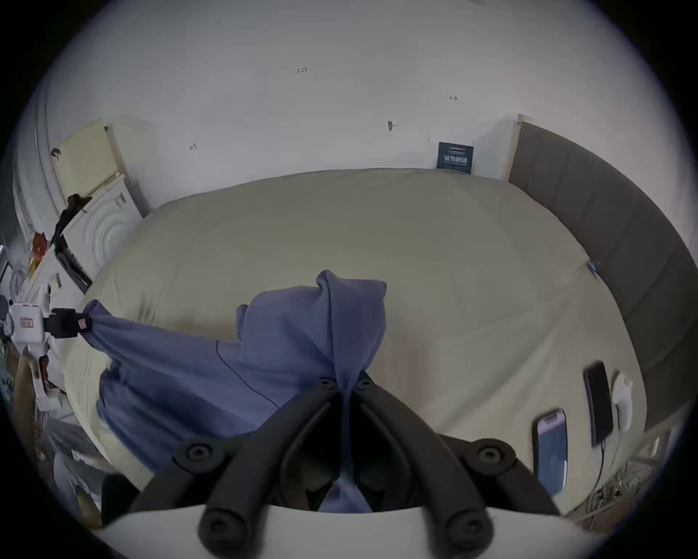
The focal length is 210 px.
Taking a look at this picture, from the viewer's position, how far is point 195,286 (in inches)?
14.96

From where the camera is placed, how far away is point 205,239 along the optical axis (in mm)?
509

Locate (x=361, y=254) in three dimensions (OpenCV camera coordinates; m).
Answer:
(0.025, -0.050, 0.406)

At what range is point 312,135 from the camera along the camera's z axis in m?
0.741

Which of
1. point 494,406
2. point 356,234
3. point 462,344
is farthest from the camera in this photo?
point 356,234

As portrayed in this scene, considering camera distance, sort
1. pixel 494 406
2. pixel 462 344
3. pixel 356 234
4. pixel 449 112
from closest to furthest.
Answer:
pixel 494 406 → pixel 462 344 → pixel 356 234 → pixel 449 112

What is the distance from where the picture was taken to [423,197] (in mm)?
563

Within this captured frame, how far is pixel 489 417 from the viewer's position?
0.623 ft

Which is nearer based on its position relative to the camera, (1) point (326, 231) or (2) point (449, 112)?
(1) point (326, 231)

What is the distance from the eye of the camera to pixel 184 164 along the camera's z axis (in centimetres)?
77.7

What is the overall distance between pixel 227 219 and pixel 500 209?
2.821 ft

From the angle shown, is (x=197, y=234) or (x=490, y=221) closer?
(x=490, y=221)

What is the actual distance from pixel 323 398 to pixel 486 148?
112.3 centimetres

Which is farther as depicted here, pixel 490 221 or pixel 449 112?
pixel 449 112

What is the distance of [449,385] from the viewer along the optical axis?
0.230 m

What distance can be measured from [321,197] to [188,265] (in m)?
0.430

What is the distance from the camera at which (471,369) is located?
0.238 m

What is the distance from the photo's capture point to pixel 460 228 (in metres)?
0.444

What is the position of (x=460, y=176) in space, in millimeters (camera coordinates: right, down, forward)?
(456, -425, 705)

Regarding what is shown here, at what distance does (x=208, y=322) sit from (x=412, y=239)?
0.443 meters

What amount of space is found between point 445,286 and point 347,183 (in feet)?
1.650

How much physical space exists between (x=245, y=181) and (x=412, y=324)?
1028 mm

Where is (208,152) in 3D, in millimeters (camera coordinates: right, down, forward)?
(-710, -642, 753)
